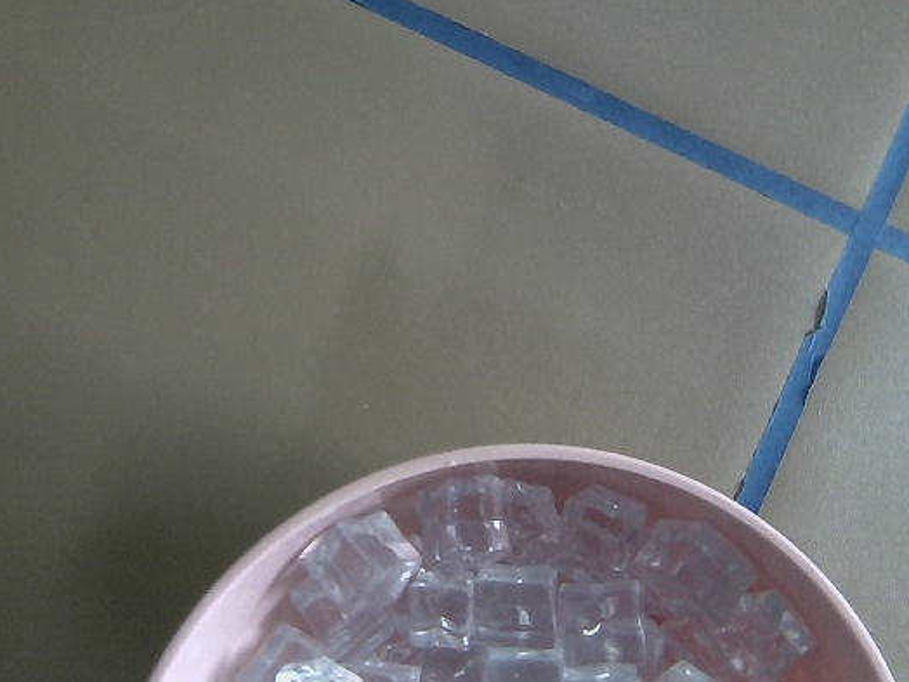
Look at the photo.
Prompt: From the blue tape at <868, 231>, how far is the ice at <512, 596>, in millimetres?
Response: 195 millimetres

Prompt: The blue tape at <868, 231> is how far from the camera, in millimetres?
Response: 308 millimetres

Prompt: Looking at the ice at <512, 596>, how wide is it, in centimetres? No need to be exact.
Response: 2 centimetres

